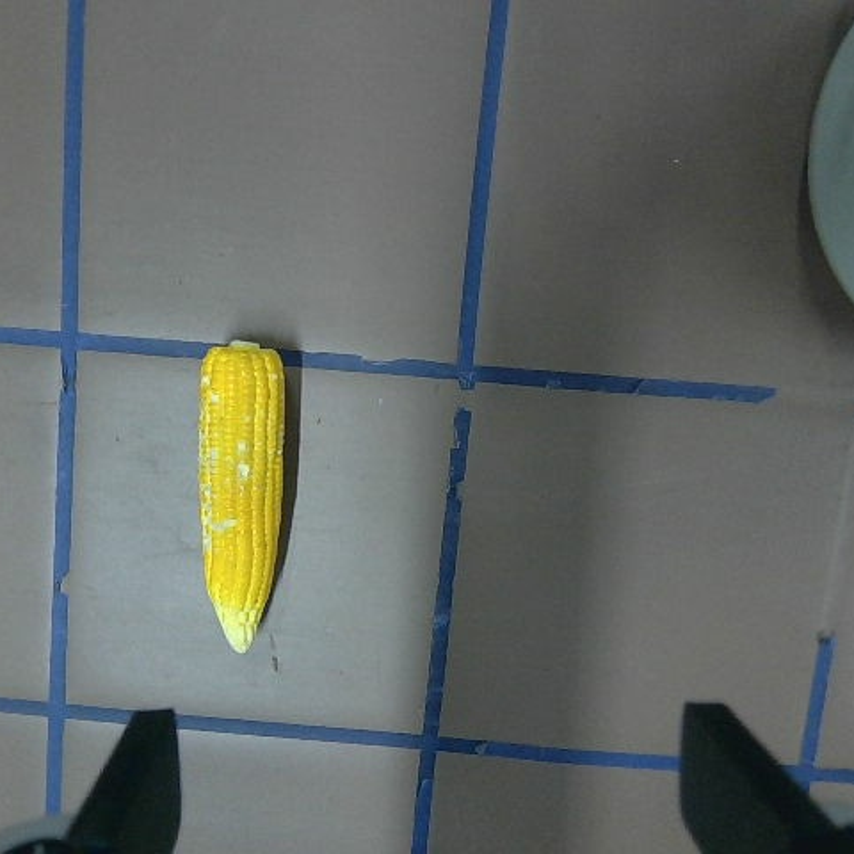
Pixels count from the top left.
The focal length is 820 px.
(1) Which way is the corn from the fingertips, left or right, and how far, in centimetres?
Solution: 7.9 centimetres to the left
(2) How far is the corn in front of your fingers, counting only the direction they point, in centimetres?
Solution: 31.8 centimetres
